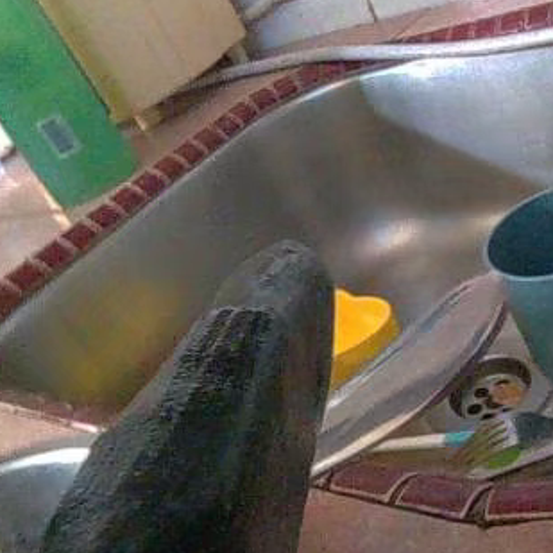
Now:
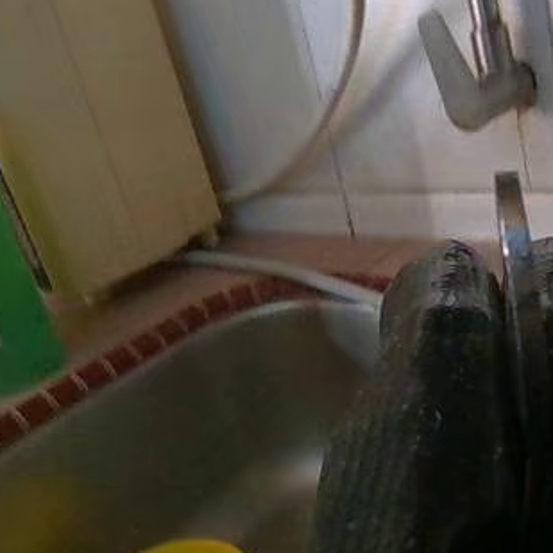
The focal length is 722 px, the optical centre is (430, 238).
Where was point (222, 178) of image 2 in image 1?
[240, 1]
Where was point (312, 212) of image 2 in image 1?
[333, 7]
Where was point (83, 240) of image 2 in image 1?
[127, 59]
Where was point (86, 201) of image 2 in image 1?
[121, 21]
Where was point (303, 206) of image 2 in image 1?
[323, 4]
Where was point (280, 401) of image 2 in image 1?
[341, 177]
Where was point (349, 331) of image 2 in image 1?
[393, 92]
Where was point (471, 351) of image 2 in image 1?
on the gripper
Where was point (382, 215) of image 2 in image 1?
out of view
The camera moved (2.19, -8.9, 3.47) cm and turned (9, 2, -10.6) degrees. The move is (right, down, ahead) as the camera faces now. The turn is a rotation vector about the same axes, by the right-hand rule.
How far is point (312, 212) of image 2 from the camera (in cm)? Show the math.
Same point in image 1: (333, 7)
Lens distortion: small
Corrected for the turn = (333, 7) rotated by (-9, -2, 10.6) degrees = (344, 110)
Shift in y = 110 − 212 = -102 px
Pixels from centre = 110 − 238 = -128 px
Depth = (focal length × move down − pixels from centre × move ahead) ÷ shift = (722 × (-8.9) − (-128) × 3.47) ÷ (-102) = (-6425.8 − (-444.16)) ÷ (-102) = -5981.64 ÷ (-102) = 58.6 cm
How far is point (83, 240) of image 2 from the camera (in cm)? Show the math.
Same point in image 1: (127, 59)
Lens distortion: small
Corrected for the turn = (127, 59) rotated by (-9, -2, 10.6) degrees = (135, 120)
Shift in y = 120 − 240 = -120 px
Pixels from centre = 120 − 238 = -118 px
Depth = (focal length × move down − pixels from centre × move ahead) ÷ shift = (722 × (-8.9) − (-118) × 3.47) ÷ (-120) = (-6425.8 − (-409.46)) ÷ (-120) = -6016.34 ÷ (-120) = 50.1 cm
